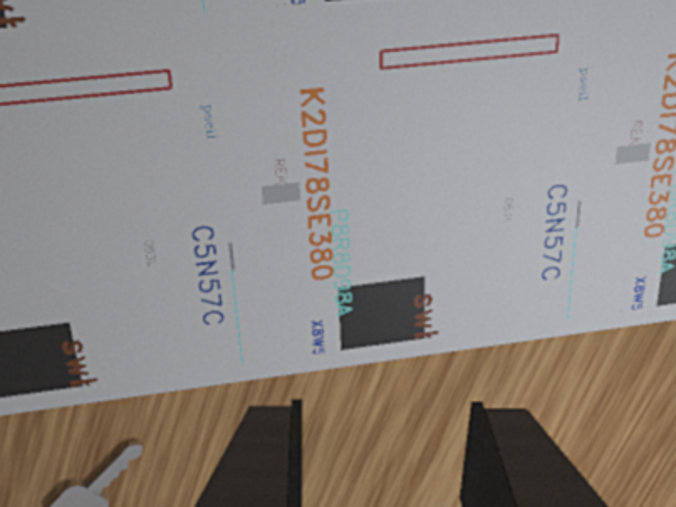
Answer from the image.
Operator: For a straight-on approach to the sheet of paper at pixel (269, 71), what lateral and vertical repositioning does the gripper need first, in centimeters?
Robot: 2.4 cm left, then 1.2 cm up
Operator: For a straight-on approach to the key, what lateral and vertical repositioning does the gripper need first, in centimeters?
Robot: 9.3 cm left, then 14.7 cm down
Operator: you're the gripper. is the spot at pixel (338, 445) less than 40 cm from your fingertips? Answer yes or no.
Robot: yes
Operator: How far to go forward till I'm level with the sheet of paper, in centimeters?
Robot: around 15.1 cm
